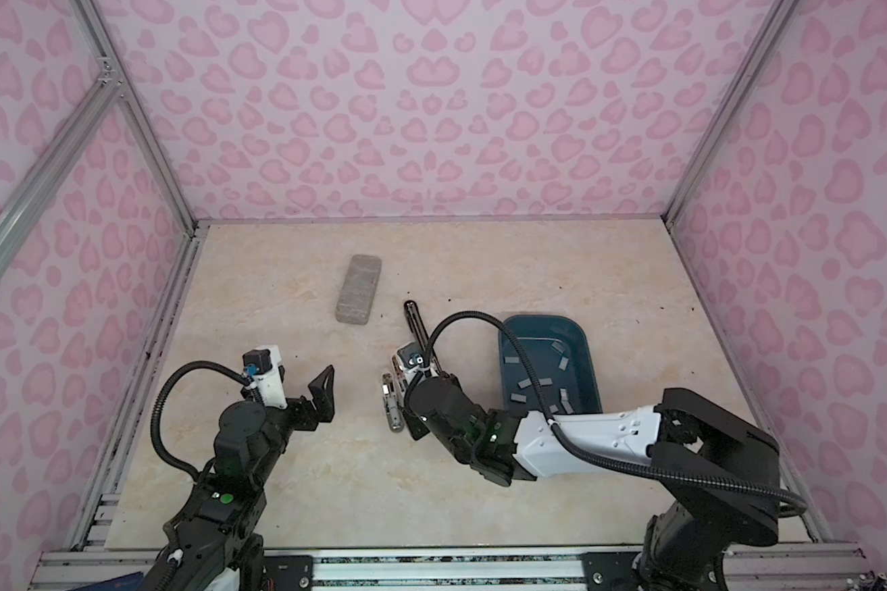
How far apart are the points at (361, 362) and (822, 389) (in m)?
0.796
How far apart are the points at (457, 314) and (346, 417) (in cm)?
35.5
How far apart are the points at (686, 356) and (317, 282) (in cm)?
77.3
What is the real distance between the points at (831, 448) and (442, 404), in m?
0.696
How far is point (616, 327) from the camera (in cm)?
104.0
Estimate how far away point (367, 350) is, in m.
1.010
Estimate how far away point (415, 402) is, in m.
0.661
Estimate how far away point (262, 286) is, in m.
1.119
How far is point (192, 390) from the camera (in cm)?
95.6
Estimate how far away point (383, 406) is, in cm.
91.8
